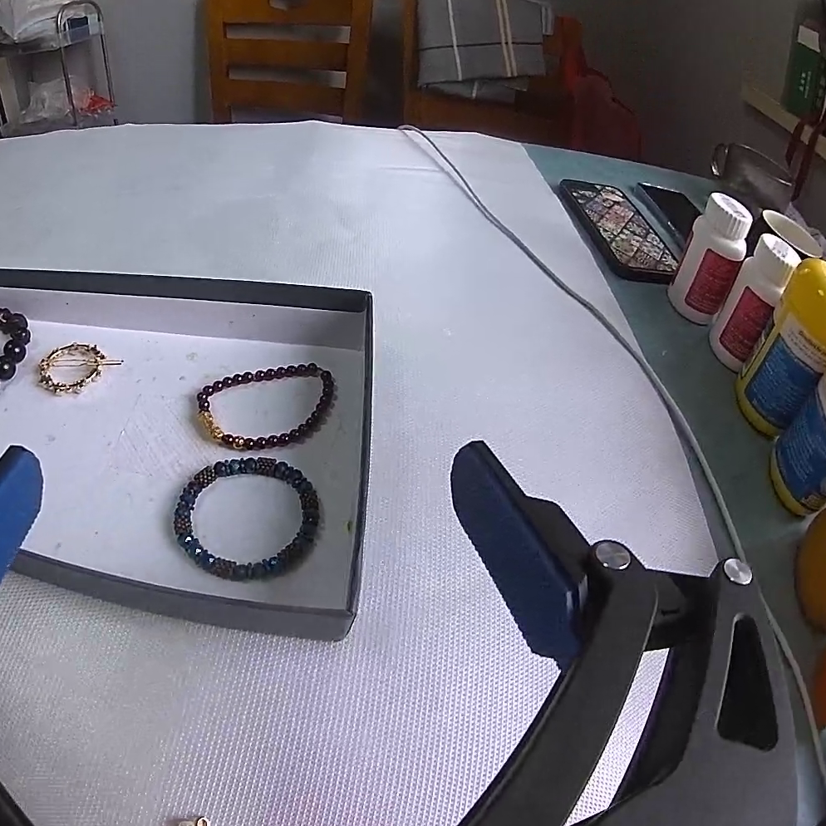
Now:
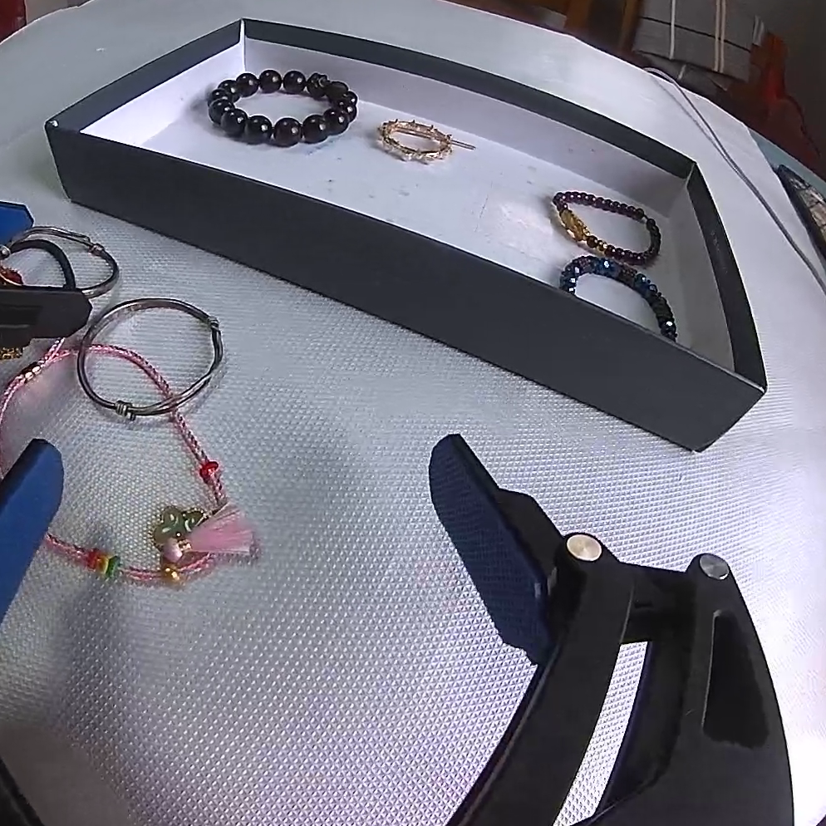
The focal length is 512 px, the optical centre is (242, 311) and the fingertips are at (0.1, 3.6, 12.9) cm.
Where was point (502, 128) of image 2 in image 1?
[164, 317]
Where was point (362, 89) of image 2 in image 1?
[39, 314]
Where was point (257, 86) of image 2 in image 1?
out of view
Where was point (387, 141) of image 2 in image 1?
[44, 379]
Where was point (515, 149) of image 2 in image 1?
[181, 335]
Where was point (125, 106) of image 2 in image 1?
out of view
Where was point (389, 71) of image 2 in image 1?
[54, 294]
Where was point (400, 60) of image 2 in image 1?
[61, 281]
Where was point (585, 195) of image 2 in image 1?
[238, 377]
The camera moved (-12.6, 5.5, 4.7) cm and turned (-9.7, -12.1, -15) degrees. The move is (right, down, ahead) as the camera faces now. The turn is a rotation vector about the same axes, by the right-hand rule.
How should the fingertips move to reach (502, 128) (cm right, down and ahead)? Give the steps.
In image 1: (164, 317)
Lens distortion: too large to triangulate
Depth ≈ 25.0 cm
Right of the camera ≈ 14.8 cm
Down from the camera ≈ -10.4 cm
From the fingertips = (right, down, depth) - fingertips = (14.8, -10.4, 25.0) - (0.1, 3.6, 12.9) = (14.7, -14.0, 12.1) cm
Between the fingers? no
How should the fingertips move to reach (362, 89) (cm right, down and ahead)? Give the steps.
In image 1: (39, 314)
Lens distortion: too large to triangulate
Depth ≈ 28.1 cm
Right of the camera ≈ 7.3 cm
Down from the camera ≈ -13.3 cm
From the fingertips = (right, down, depth) - fingertips = (7.3, -13.3, 28.1) - (0.1, 3.6, 12.9) = (7.2, -16.9, 15.2) cm
Between the fingers? no
